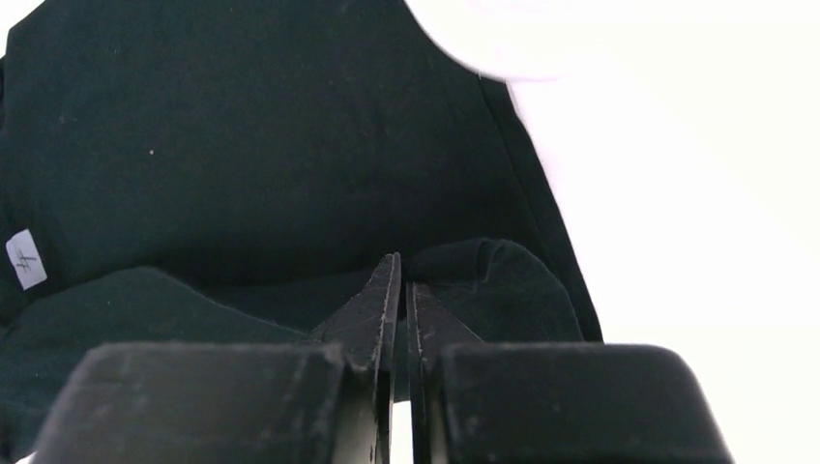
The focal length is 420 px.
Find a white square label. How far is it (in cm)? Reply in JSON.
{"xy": [21, 248], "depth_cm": 38.9}
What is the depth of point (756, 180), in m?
0.168
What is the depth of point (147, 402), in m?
0.031
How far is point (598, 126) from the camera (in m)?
0.187
